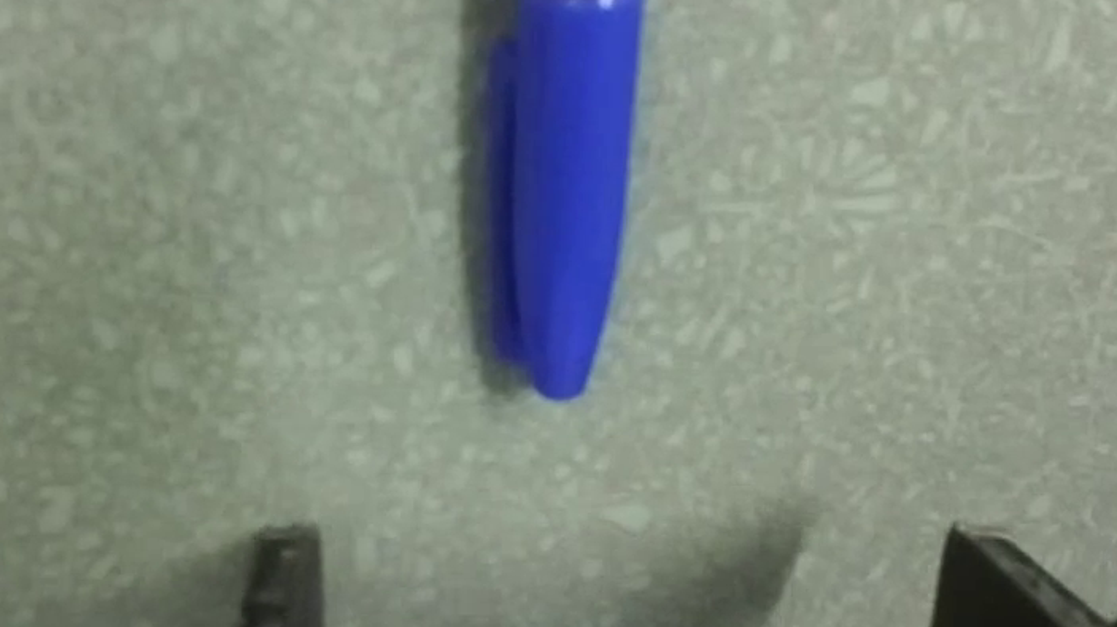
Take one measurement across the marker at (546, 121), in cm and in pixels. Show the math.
Physical span ≈ 1.6 cm
Endpoints: (487, 117), (633, 129)
Span in the image = √((633 - 487)² + (129 - 117)²) = 146 px
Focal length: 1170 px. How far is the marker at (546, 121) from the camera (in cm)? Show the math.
Depth = focal length · physical span / span in the image = 1170 · 1.6 / 146 = 12.8 cm
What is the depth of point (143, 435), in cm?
14.5
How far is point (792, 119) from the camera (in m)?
0.139
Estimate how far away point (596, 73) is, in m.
0.118
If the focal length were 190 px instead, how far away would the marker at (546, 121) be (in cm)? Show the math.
Depth = focal length · physical span / span in the image = 190 · 1.6 / 146 = 2.1 cm
